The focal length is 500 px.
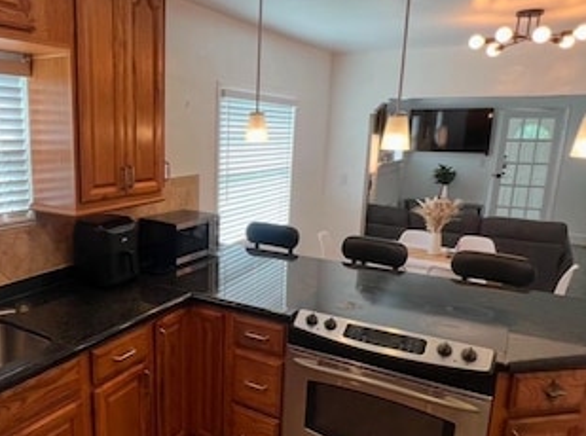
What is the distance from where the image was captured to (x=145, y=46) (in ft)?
7.74

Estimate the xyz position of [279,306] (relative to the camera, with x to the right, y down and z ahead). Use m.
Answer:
(-0.08, 0.39, 2.22)

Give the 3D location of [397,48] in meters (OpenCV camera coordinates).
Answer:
(0.90, -1.57, 5.00)

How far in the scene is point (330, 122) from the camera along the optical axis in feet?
17.8

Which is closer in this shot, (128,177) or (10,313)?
(10,313)

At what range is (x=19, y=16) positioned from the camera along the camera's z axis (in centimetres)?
171

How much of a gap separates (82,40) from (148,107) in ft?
1.64

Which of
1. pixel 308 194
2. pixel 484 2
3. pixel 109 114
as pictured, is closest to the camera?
pixel 109 114

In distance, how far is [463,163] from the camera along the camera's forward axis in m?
9.17

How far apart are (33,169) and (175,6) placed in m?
1.49

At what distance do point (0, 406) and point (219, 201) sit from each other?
2.43 meters

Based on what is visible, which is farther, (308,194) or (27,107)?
(308,194)

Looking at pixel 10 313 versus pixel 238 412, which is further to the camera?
pixel 238 412

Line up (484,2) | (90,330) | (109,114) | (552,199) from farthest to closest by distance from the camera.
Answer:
(552,199) > (484,2) > (109,114) > (90,330)

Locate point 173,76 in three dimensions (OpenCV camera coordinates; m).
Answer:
(-0.77, -0.89, 3.10)

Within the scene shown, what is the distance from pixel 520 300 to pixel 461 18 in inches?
85.9

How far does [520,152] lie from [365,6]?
6185 mm

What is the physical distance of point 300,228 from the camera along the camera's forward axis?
5.17 m

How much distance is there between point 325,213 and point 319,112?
1.06 m

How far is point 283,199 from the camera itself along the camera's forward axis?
15.5 feet

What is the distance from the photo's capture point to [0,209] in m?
2.07

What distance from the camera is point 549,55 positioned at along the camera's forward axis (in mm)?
4478

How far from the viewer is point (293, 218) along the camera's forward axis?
4.96 metres
